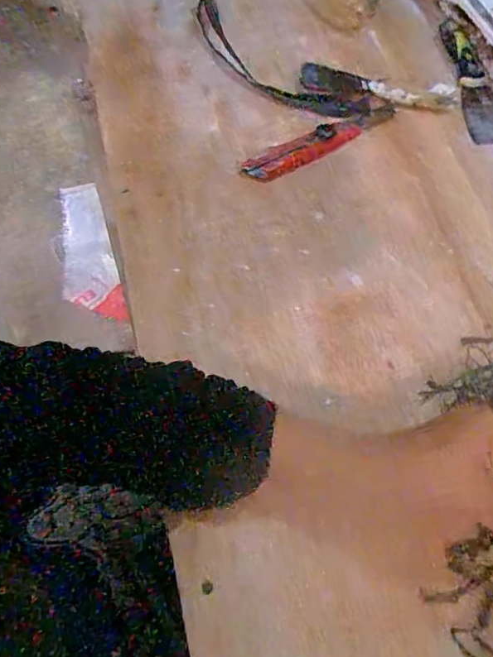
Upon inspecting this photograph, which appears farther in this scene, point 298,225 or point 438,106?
point 438,106

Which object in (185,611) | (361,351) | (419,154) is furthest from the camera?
(419,154)

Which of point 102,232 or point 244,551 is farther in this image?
point 102,232

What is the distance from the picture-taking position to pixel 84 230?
149.4cm

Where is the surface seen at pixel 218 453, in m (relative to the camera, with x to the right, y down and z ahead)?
(-0.020, 0.089, 0.374)

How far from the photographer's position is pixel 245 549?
14.37 inches

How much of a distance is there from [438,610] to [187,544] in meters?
0.174

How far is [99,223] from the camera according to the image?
4.901ft

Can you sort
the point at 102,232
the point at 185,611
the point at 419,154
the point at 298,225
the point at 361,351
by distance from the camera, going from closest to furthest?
the point at 185,611, the point at 361,351, the point at 298,225, the point at 419,154, the point at 102,232

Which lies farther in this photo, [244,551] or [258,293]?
[258,293]

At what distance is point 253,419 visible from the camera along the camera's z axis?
14.65 inches

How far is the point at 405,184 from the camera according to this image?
524 mm

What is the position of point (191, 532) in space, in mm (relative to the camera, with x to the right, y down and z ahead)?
(-38, 142, 366)

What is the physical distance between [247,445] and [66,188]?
4.431ft

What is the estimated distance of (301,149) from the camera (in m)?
0.533

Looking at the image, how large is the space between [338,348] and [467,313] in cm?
12.4

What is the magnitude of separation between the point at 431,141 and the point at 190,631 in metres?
0.501

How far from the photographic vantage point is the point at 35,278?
5.054 ft

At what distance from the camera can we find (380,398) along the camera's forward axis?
423 mm

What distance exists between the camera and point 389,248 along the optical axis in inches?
19.12

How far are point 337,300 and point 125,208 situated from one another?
0.222 meters

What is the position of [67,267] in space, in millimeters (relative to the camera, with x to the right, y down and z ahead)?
(-520, -177, 1506)

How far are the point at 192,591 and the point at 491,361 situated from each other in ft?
0.979
